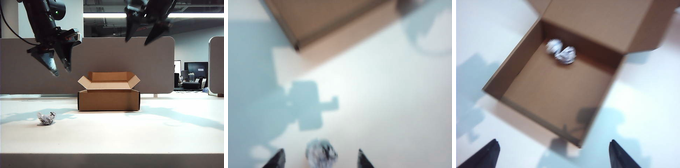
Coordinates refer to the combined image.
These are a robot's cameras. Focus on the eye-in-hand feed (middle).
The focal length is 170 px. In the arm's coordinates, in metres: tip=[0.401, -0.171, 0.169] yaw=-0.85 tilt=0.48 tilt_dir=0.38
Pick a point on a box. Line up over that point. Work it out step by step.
Box: pixel (296, 46)
Where the gripper would land: (313, 111)
Error right in the image ≈ -0.023 m
Error up in the image ≈ 0.083 m
Image right, in the arm's axes = (cos(yaw), sin(yaw)) = (cos(-0.85), sin(-0.85)) = (0.660, -0.751)
Image up, in the arm's axes = (-sin(yaw), cos(yaw)) = (0.751, 0.660)
Move = error right * image right + error up * image up = -0.023 * (0.660, -0.751) + 0.083 * (0.751, 0.660) = (0.047, 0.072) m
Target = tip + move = (0.401, -0.171) + (0.047, 0.072) = (0.448, -0.099) m
Distance to move = sqrt(0.047^2 + 0.072^2) = 0.086 m
Already lined up (within 0.02 m)? 0.086 >= 0.02, so no
